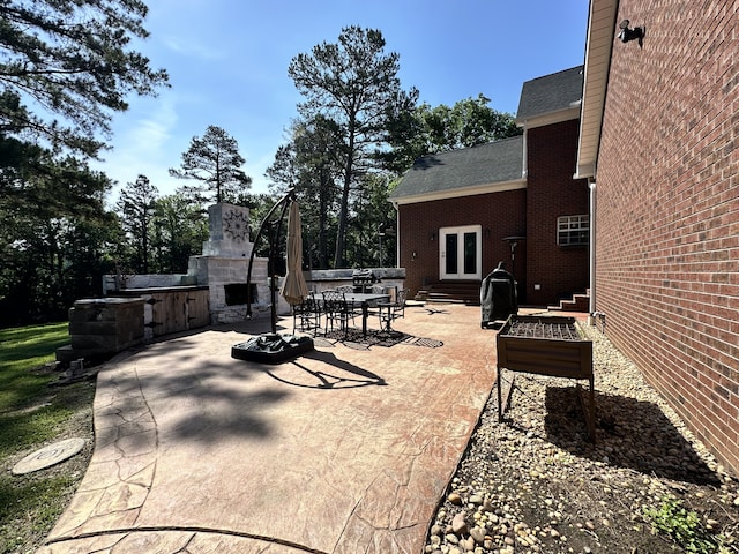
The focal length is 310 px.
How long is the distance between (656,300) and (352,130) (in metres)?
20.6

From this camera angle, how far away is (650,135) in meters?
3.86

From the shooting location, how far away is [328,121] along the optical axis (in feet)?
65.6

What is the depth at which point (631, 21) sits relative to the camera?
184 inches

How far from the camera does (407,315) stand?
982cm

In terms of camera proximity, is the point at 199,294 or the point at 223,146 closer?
the point at 199,294

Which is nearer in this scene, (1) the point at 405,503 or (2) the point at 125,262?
(1) the point at 405,503

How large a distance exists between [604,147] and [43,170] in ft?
50.6

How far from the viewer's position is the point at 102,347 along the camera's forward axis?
225 inches

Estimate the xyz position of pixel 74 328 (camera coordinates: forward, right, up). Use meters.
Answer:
(5.71, -5.36, -0.93)

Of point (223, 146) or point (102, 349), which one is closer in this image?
point (102, 349)

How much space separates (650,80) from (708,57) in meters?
1.73

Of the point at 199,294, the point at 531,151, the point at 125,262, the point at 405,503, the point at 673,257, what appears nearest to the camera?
the point at 405,503

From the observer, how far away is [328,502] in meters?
1.96

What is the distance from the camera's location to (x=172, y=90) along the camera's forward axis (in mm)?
9914

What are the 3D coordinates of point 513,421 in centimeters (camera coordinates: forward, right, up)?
(301, 137, -138)

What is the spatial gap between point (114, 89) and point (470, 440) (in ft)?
42.9

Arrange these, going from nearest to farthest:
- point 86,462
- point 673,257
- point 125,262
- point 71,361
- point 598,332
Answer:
point 86,462 < point 673,257 < point 71,361 < point 598,332 < point 125,262

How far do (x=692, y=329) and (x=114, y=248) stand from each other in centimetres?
3204

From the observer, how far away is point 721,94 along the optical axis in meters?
2.32

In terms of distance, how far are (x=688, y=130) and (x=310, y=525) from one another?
4.30 m

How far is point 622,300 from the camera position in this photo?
16.4ft

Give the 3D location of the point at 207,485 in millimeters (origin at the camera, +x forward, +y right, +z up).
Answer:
(2145, -1106, -1420)
